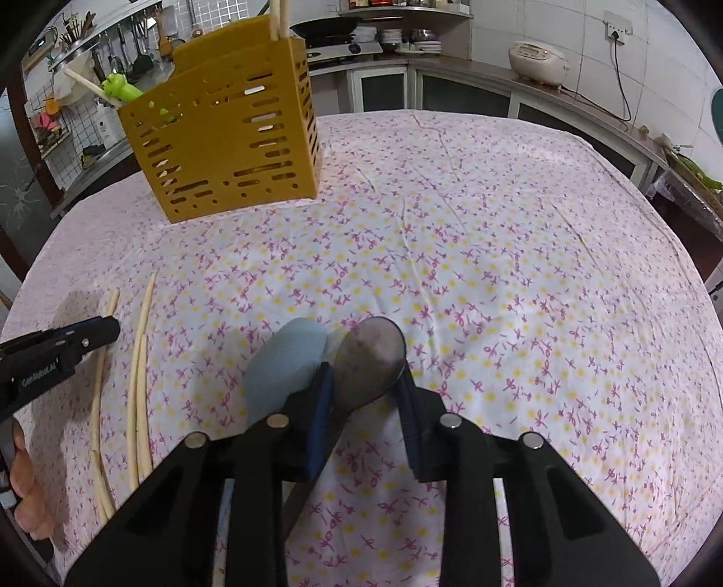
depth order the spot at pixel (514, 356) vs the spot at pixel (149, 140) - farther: spot at pixel (149, 140)
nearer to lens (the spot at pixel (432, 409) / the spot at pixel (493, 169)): spot at pixel (432, 409)
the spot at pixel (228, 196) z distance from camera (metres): 0.202
